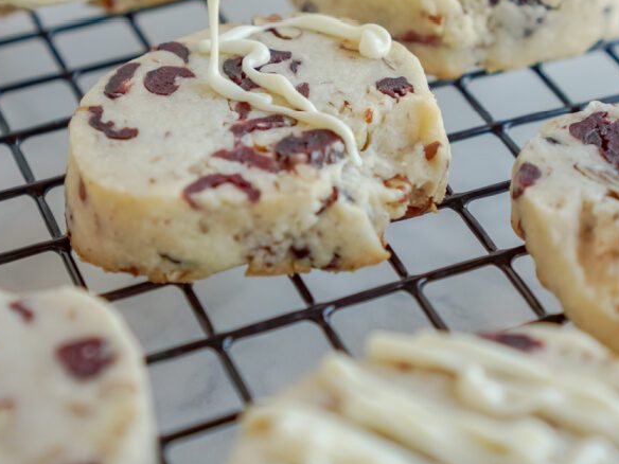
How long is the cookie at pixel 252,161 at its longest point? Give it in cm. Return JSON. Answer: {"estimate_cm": 5.3}
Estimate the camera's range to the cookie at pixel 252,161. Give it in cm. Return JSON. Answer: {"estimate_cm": 28.4}
